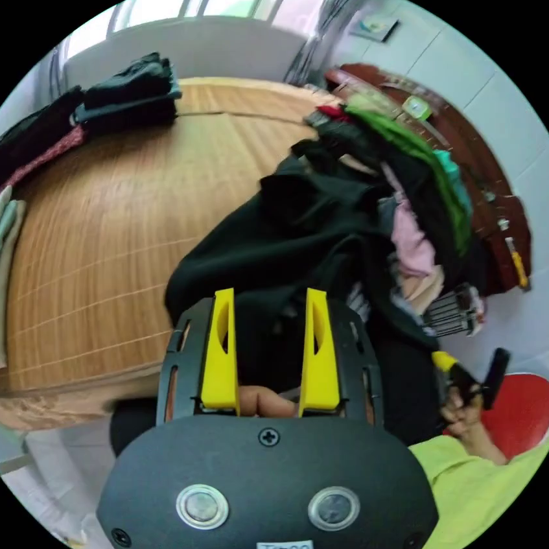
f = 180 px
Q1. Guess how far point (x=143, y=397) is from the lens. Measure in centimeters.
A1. 19.7 cm

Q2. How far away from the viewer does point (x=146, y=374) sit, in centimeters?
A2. 19.3 cm

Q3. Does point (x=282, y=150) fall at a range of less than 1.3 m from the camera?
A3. Yes

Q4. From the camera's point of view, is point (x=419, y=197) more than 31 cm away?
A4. Yes

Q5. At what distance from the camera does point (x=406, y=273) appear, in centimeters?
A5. 44.4 cm

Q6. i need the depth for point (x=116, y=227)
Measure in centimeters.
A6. 26.7 cm

